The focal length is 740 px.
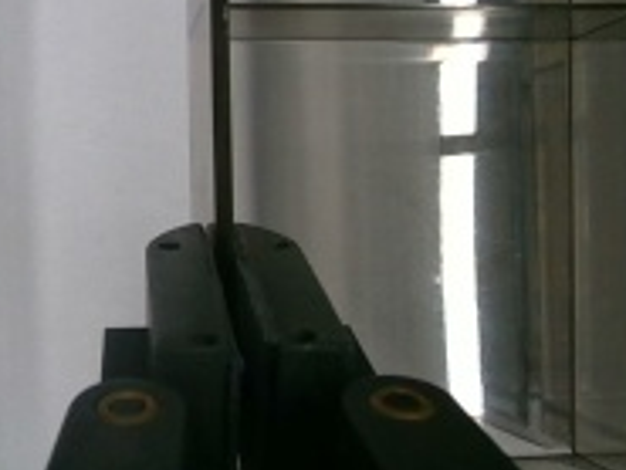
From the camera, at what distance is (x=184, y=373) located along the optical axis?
0.245ft

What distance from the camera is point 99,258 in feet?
0.609

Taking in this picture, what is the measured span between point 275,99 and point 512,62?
0.217ft

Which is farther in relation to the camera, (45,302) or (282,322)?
(45,302)

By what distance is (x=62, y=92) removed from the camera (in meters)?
0.181

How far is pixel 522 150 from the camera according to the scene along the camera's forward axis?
217 mm

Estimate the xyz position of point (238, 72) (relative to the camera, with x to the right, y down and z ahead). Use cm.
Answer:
(-2.0, -4.3, 19.4)

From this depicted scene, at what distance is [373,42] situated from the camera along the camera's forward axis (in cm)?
20.4

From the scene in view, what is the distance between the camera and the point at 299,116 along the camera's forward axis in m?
0.200

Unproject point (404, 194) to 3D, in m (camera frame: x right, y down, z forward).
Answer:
(0.023, -0.011, 0.209)

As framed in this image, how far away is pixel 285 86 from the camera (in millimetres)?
198

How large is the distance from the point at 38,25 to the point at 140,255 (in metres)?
0.065

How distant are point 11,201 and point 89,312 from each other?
1.39 inches

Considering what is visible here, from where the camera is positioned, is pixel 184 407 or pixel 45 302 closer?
pixel 184 407

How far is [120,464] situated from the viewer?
0.060 m

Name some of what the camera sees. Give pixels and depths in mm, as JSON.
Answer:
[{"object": "box", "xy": [519, 167], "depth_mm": 217}]

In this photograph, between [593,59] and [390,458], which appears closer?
[390,458]

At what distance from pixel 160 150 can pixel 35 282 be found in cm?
4.7
